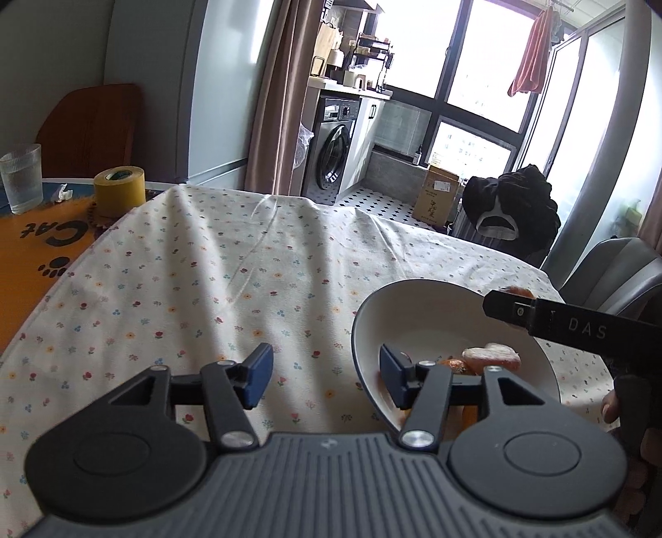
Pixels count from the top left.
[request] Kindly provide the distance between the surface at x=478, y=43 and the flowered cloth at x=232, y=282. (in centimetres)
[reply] 280.9 cm.
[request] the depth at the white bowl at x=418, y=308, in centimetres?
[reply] 28.7 cm.
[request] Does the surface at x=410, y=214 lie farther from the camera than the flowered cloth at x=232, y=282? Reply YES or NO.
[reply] YES.
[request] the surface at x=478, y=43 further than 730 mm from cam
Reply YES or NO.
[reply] YES.
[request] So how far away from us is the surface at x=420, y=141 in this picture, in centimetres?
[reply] 252.6 cm.
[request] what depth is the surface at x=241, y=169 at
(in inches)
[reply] 42.6 in.
